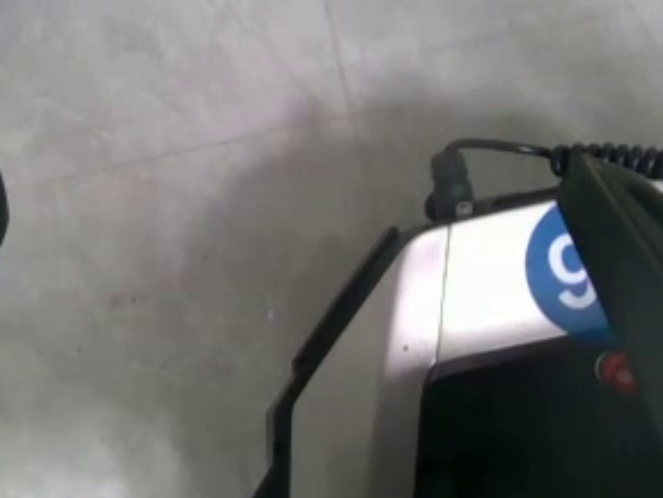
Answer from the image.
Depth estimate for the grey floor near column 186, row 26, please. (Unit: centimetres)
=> It's about 69 centimeters away.
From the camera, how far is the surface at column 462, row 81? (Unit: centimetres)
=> Depth: 72 centimeters.
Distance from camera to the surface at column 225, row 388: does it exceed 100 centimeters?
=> No.
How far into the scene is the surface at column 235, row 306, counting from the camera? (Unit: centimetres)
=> About 71 centimeters from the camera.
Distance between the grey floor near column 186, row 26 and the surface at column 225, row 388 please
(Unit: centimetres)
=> 34 centimeters
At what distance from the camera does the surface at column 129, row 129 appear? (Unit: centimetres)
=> 69 centimeters from the camera.
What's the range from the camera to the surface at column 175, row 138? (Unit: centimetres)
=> It's about 70 centimeters away.
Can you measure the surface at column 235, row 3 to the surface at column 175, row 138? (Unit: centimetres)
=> It comes to 14 centimeters.
